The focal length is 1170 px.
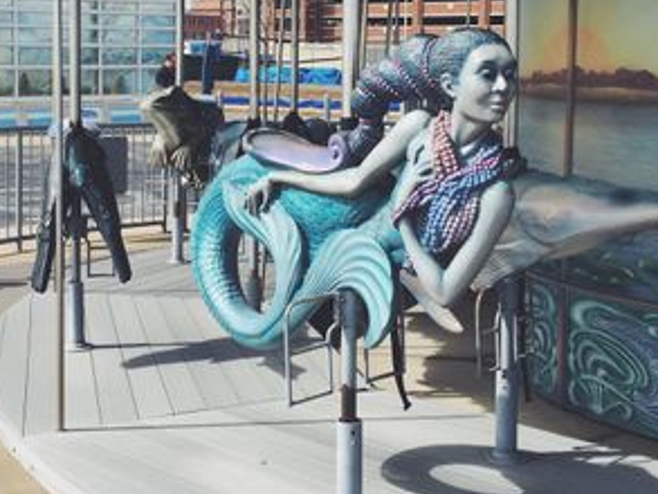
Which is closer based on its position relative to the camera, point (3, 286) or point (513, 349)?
point (513, 349)

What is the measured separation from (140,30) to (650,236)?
2489 centimetres

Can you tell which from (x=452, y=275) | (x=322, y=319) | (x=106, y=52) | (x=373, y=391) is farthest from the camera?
(x=106, y=52)

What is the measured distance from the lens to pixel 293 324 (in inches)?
227

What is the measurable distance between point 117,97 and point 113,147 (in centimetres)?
1777

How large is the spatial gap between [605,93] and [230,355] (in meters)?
2.99

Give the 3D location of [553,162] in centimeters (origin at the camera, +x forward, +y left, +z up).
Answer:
(731, -138, 52)

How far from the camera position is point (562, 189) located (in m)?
4.95

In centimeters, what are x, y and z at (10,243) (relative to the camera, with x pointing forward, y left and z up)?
(1338, 369, 3)

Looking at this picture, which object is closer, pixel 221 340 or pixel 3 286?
pixel 221 340

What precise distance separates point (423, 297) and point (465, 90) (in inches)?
36.1

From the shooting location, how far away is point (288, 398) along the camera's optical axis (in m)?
6.78

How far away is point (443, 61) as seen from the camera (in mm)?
4850

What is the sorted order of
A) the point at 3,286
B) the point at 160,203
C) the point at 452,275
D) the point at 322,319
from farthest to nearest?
1. the point at 160,203
2. the point at 3,286
3. the point at 322,319
4. the point at 452,275

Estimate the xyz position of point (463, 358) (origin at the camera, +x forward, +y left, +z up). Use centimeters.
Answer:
(850, -95, -79)

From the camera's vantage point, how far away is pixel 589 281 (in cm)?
703

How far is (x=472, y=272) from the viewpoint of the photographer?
15.8 feet

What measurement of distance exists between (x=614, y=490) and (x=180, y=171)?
5.34m

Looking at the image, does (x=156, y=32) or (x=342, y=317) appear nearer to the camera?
(x=342, y=317)

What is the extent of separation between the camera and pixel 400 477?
233 inches

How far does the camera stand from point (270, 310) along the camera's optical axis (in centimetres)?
587

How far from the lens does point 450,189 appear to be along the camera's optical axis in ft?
15.9

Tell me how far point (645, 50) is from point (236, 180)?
94.1 inches
